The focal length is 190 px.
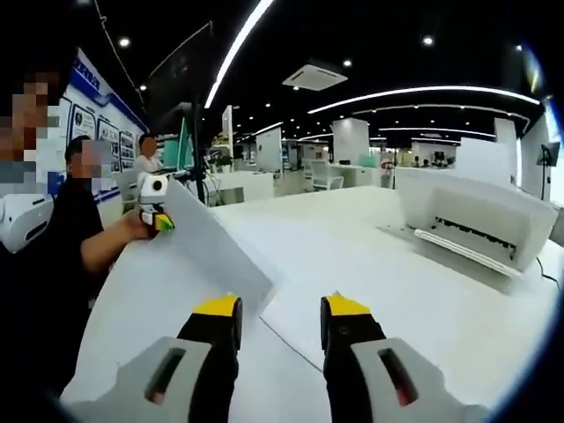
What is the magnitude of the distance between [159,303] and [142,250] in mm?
207

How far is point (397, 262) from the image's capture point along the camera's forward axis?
25.5 centimetres

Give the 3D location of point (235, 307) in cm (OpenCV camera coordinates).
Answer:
(-2.5, 5.1, 9.2)

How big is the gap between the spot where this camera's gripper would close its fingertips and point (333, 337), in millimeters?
62

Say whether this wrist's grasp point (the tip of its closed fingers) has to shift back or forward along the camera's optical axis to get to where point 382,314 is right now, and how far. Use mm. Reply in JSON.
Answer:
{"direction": "forward", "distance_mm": 34}

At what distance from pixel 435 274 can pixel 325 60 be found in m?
3.370

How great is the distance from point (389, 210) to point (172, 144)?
1694 millimetres

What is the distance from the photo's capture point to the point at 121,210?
1.533 meters

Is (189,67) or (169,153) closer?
(189,67)

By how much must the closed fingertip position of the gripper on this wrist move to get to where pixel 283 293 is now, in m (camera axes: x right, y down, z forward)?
(-0.009, 0.043, 0.090)

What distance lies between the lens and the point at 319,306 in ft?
0.627

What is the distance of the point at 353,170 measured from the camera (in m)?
3.448

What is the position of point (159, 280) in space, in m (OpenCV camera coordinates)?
(-0.188, 0.103, 0.230)

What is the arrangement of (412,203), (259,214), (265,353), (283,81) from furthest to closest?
1. (283,81)
2. (259,214)
3. (412,203)
4. (265,353)

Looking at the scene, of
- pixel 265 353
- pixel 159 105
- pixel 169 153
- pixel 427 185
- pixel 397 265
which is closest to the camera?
pixel 265 353

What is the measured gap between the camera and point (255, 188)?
2.120 metres

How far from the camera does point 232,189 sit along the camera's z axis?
207.3cm

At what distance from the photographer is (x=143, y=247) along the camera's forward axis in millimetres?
339

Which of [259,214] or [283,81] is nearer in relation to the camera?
[259,214]

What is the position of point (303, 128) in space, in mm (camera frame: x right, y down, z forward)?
(673, -2595, 5145)

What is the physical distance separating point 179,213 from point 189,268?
9.3 centimetres

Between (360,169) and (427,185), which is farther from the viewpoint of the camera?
(360,169)

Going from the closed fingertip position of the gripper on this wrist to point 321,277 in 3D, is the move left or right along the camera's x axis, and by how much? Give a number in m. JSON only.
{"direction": "right", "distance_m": 0.045}

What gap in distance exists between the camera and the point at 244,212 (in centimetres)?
57.2

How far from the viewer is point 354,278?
23.4cm

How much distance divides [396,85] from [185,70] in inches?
156.99

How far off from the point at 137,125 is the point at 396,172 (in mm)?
5239
